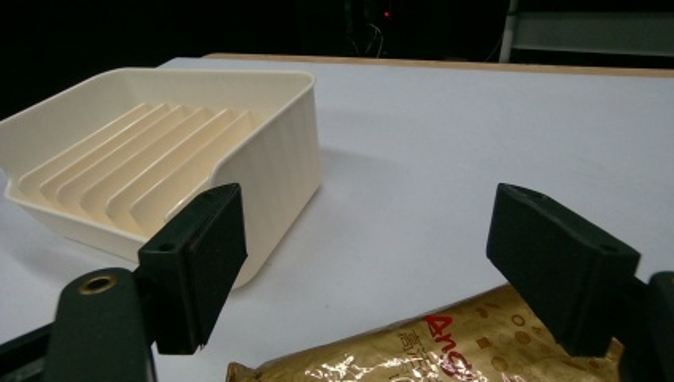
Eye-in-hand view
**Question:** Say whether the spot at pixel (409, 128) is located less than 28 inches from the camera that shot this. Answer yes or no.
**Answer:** yes

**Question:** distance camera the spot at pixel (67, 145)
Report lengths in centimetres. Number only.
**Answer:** 29.0

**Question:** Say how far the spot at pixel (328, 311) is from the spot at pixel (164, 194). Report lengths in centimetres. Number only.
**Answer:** 12.3

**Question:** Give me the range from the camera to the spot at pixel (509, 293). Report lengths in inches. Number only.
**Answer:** 6.7

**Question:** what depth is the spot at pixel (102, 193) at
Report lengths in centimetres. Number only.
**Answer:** 22.9

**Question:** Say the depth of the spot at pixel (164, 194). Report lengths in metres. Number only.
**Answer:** 0.213

